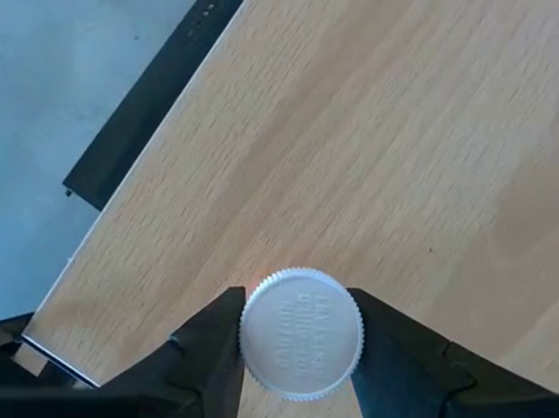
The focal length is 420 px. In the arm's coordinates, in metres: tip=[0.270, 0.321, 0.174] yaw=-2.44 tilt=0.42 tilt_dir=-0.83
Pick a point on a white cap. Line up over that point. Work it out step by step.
White cap: at (300, 332)
Where the gripper would land: (302, 308)
Offset right in the image ~ -0.003 m
Offset up in the image ~ -0.002 m
Image right, in the arm's axes = (cos(yaw), sin(yaw)) = (cos(-2.44), sin(-2.44)) = (-0.764, -0.645)
Image up, in the arm's axes = (-sin(yaw), cos(yaw)) = (0.645, -0.764)
Move = offset right * image right + offset up * image up = -0.003 * (-0.764, -0.645) + (-0.002) * (0.645, -0.764) = (0.001, 0.003) m
Goal = tip + move = (0.270, 0.321) + (0.001, 0.003) = (0.271, 0.324) m
Length of the move = sqrt(0.001**2 + 0.003**2) = 0.003 m
Lined up before moving (within 0.02 m)? 0.003 < 0.02, so yes
